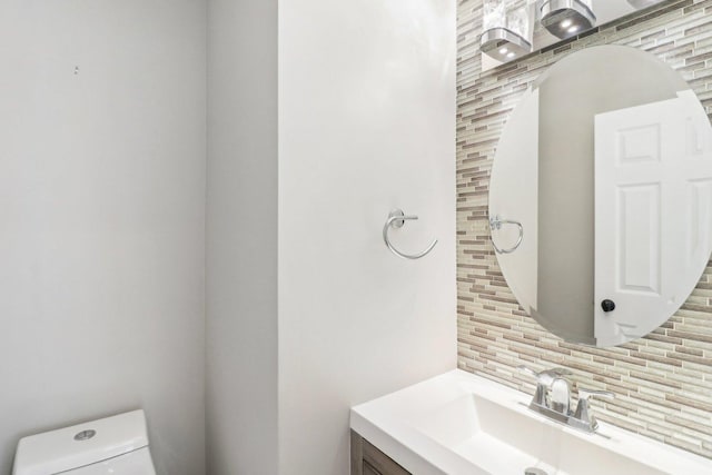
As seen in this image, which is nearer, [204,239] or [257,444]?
[257,444]

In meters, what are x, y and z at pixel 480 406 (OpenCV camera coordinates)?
(0.37, 0.50, 1.11)

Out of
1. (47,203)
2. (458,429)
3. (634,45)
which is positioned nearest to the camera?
(634,45)

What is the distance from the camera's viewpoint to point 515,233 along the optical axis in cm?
115

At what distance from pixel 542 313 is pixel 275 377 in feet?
2.50

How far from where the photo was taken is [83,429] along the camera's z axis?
128 cm

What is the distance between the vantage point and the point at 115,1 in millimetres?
1416

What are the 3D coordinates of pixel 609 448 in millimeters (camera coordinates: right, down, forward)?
(565, 472, 838)

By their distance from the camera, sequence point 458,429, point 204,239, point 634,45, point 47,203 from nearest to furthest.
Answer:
point 634,45, point 458,429, point 47,203, point 204,239

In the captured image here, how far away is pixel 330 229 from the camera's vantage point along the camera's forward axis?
102 centimetres

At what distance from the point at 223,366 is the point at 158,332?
0.34 m

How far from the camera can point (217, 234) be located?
57.1 inches

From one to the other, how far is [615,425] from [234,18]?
5.46 feet

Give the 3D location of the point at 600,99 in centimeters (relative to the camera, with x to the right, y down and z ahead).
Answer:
(63, -36, 98)

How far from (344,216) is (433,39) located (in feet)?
2.31

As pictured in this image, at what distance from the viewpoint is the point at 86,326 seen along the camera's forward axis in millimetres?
1372

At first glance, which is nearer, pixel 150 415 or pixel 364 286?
pixel 364 286

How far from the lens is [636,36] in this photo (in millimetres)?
905

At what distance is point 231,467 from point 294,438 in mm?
509

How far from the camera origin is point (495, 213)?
1.19 m

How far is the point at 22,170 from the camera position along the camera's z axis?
1268 mm

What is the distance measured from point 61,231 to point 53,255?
85 millimetres

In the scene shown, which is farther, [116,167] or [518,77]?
[116,167]
